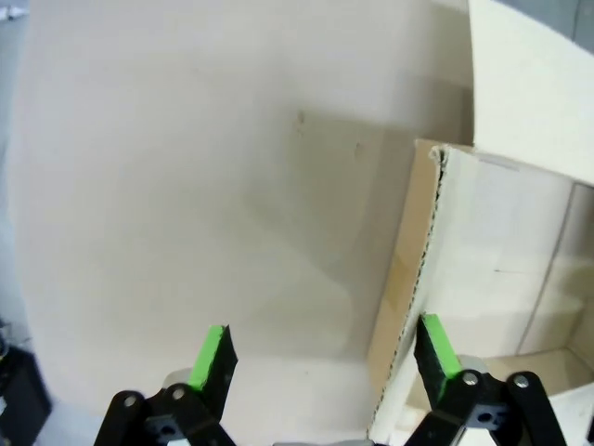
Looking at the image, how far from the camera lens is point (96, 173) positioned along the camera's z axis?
0.284 metres

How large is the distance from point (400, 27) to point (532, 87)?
129 millimetres

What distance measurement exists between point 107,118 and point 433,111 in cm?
30.5

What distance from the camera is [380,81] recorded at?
0.896 feet

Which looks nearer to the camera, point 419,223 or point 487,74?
point 487,74

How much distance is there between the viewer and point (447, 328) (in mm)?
353

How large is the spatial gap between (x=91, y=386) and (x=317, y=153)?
1.374 feet

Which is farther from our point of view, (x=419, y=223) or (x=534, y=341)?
(x=534, y=341)

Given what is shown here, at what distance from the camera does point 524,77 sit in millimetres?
196

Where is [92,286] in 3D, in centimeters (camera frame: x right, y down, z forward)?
(-22.5, 6.4, 31.9)

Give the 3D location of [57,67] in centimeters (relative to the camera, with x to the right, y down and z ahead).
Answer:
(-24.0, -16.1, 24.8)

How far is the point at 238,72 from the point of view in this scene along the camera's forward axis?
26.5cm

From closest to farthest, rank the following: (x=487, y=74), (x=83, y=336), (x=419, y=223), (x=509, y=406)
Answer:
(x=509, y=406), (x=487, y=74), (x=419, y=223), (x=83, y=336)

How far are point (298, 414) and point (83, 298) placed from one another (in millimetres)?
299

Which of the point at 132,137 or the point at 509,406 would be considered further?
the point at 132,137

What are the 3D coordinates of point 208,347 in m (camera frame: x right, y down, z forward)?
(-0.034, 0.046, 0.121)

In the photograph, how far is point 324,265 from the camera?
0.323m

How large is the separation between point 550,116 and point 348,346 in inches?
11.95

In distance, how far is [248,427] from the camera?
39.4 cm

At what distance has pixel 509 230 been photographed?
32.0 cm

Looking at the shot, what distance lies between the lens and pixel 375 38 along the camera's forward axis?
0.261 meters

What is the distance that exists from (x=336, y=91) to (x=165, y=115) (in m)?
0.152

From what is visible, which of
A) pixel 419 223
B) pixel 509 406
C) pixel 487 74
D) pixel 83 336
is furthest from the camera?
pixel 83 336
